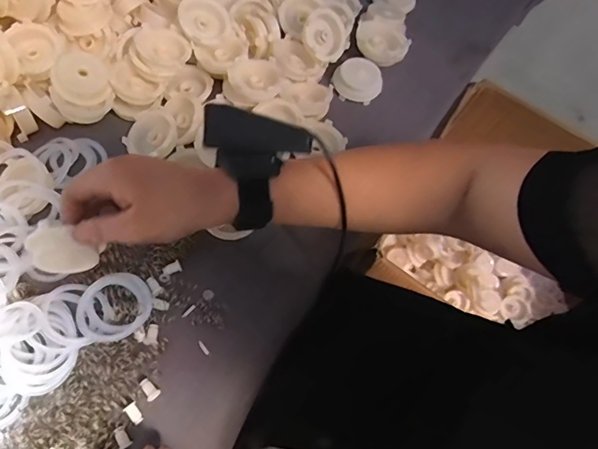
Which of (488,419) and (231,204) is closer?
(231,204)

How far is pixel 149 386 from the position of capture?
0.332 meters

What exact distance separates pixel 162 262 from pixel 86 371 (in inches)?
4.05

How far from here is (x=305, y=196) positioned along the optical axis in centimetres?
31.8

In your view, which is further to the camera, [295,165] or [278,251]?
[278,251]

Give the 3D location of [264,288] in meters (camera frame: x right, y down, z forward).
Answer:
(-0.032, 0.057, 0.387)

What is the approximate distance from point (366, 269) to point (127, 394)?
49.3cm

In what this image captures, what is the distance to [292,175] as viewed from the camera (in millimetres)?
310

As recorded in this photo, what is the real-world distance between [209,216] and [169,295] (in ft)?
0.367

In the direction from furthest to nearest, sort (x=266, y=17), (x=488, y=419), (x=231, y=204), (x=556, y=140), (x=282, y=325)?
(x=556, y=140) > (x=488, y=419) > (x=266, y=17) > (x=282, y=325) > (x=231, y=204)

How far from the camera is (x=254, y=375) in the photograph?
0.362 m

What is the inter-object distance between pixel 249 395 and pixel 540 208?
0.826 ft

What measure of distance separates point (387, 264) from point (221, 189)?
51.0cm

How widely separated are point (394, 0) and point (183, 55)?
279mm

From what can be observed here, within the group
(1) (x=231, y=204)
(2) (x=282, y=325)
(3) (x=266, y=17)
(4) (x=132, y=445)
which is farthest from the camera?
(3) (x=266, y=17)

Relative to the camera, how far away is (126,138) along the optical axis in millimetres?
412

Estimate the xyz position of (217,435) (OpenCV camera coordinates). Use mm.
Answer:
(-64, 165, 337)

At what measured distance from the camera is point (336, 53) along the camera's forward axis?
47.4cm

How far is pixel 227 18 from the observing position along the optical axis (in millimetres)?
450

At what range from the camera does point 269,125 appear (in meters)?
0.274

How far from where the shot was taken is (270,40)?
0.457 meters

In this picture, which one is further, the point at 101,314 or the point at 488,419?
the point at 488,419

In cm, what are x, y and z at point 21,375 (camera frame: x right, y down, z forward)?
(-19.9, 10.8, 29.7)
